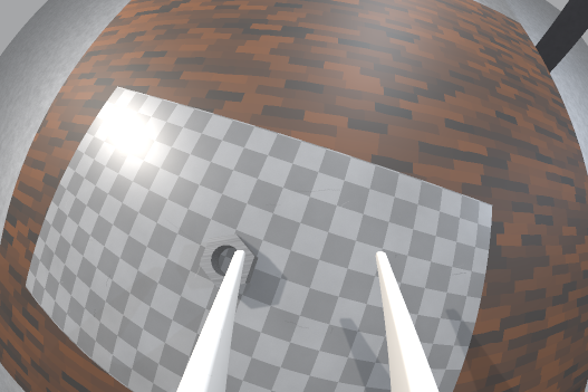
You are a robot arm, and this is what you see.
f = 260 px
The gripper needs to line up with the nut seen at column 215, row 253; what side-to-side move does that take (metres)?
Something like 0.07 metres to the left.
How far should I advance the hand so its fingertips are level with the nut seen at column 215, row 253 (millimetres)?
Roughly 24 millimetres ahead of the tips.
